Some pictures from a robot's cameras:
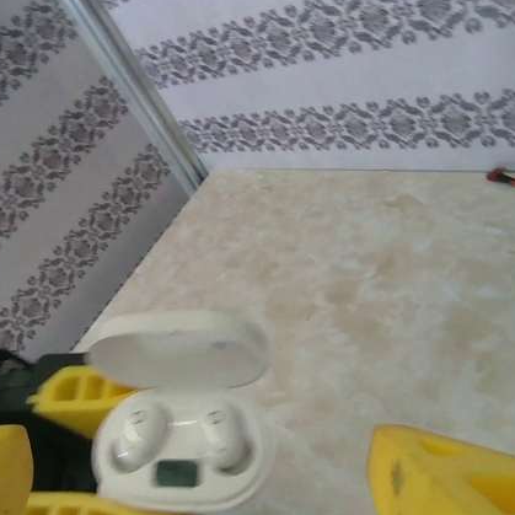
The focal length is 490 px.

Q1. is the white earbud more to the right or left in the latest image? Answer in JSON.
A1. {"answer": "left"}

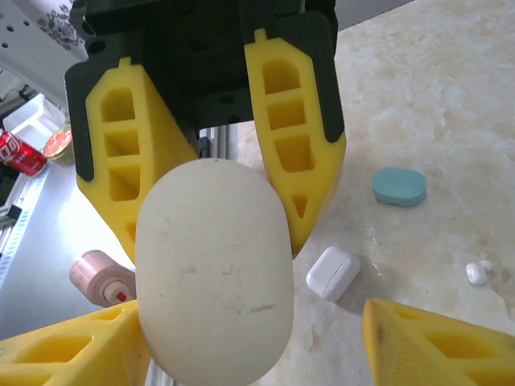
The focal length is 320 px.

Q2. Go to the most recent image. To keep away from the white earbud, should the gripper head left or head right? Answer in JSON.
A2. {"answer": "left"}

